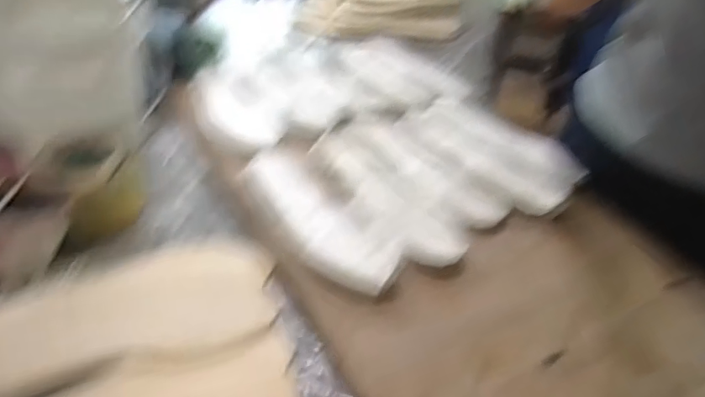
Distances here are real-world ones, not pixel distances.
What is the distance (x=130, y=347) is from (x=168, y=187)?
0.27m

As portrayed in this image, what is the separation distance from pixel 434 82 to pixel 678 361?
591 mm

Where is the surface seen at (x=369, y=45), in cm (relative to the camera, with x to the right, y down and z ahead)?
(3.3, -30.6, 106.4)

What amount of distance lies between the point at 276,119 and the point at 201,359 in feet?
1.32

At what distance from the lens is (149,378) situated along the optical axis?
1.587 ft

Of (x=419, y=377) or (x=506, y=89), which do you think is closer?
(x=419, y=377)

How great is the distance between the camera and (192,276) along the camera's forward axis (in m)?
0.57

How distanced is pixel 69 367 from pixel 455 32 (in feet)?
3.20

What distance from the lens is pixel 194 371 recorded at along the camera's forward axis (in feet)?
1.62

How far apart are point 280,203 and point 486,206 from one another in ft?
0.86

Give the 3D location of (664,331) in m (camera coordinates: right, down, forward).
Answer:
(0.337, 0.144, 0.578)

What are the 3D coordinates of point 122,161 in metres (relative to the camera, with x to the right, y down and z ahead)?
(-0.271, -0.044, 0.624)

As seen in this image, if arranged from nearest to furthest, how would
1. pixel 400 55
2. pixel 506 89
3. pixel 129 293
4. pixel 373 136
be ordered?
pixel 129 293 < pixel 373 136 < pixel 400 55 < pixel 506 89

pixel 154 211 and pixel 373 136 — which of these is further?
pixel 373 136

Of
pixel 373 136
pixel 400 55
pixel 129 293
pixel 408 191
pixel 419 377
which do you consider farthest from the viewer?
pixel 400 55

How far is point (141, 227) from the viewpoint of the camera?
2.092 feet

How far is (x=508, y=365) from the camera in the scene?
1.744 feet

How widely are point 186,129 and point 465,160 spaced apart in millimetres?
412

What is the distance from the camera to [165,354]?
1.651 ft

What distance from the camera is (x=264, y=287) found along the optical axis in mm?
569

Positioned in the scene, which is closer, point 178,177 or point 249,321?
point 249,321

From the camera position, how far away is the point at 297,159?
0.72 m

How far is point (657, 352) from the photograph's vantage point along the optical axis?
565 millimetres
